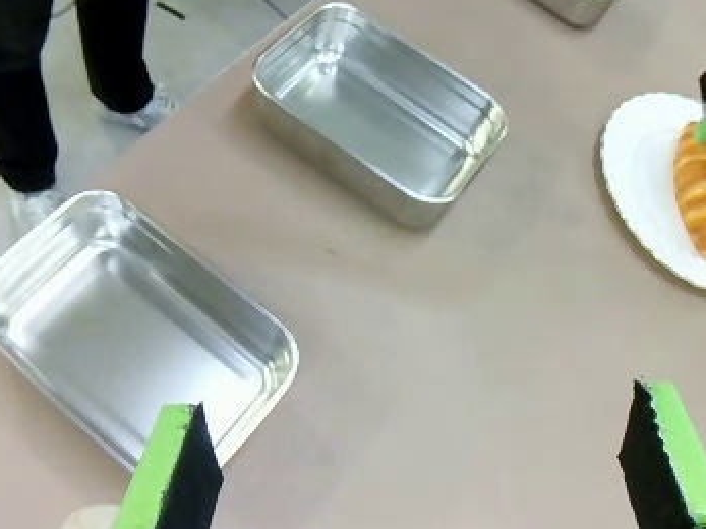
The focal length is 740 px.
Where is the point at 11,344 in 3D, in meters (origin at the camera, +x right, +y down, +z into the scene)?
(-0.212, 0.052, 0.424)

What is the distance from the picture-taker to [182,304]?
1.549 feet

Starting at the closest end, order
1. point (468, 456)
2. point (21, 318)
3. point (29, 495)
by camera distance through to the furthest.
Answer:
point (29, 495) < point (21, 318) < point (468, 456)

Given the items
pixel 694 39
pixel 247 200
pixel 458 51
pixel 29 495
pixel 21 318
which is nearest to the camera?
pixel 29 495

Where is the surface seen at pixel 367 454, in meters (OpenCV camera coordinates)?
(0.009, 0.127, 0.481)

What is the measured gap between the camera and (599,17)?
0.71 meters

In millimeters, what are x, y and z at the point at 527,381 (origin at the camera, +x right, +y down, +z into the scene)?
(128, 87, 530)

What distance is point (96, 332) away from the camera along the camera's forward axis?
1.514ft

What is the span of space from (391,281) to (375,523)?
6.97 inches

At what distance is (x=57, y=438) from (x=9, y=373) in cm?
5.4

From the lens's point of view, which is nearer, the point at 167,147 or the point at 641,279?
the point at 167,147

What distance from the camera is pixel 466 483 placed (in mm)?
486

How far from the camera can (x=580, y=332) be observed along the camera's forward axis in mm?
559

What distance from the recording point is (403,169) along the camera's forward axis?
0.58 m

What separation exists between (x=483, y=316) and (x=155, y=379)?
0.24 m

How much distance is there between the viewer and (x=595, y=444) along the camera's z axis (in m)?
0.52

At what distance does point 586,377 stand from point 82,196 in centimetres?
38.7

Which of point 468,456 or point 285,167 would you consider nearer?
point 468,456

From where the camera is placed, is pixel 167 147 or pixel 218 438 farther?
pixel 167 147

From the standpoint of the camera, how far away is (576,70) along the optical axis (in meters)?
0.70

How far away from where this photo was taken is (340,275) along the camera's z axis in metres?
0.54

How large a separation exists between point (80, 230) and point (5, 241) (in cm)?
111.2

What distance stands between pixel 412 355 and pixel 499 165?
195 millimetres
